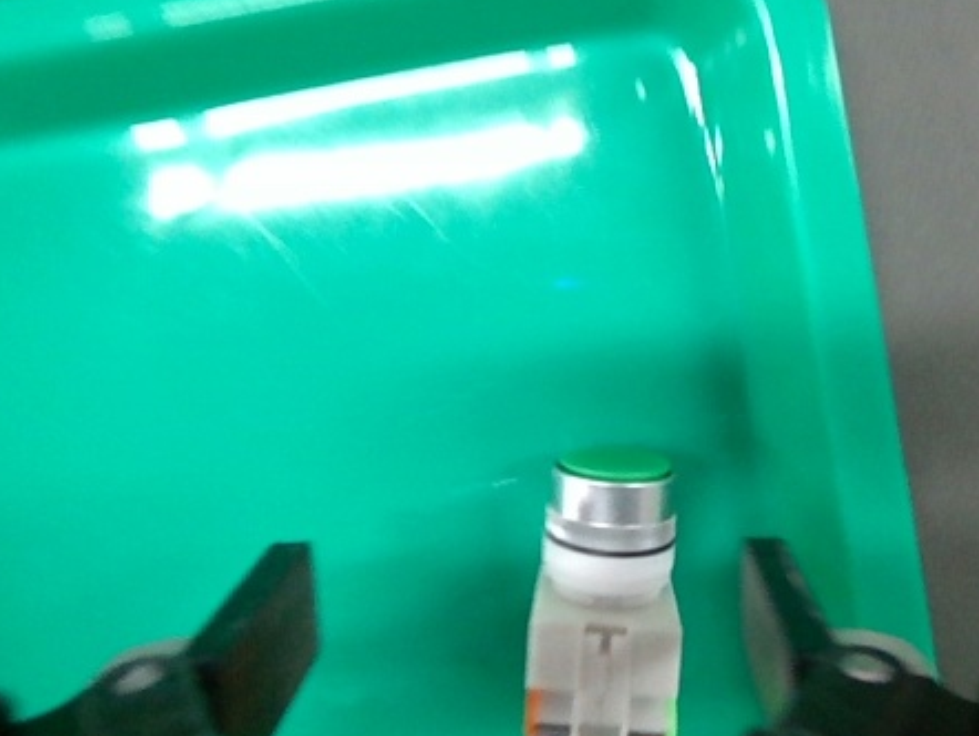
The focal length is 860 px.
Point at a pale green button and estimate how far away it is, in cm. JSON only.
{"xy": [607, 617], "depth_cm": 17.2}
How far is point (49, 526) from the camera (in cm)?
20.5
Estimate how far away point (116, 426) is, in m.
0.204
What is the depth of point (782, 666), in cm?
12.1
